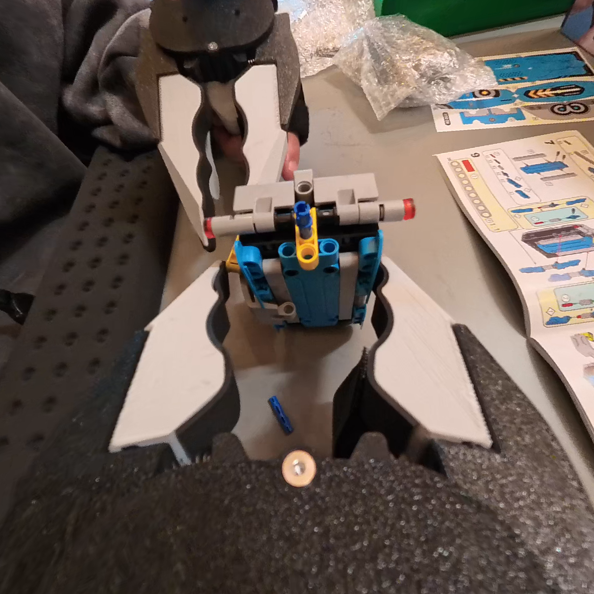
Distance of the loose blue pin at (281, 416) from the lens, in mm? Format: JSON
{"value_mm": 177}
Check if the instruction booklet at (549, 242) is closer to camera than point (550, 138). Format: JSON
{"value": true}
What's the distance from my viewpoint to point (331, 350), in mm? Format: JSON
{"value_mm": 196}
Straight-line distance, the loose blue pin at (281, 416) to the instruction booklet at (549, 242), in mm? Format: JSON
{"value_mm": 217}
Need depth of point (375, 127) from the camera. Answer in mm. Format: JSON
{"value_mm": 292}
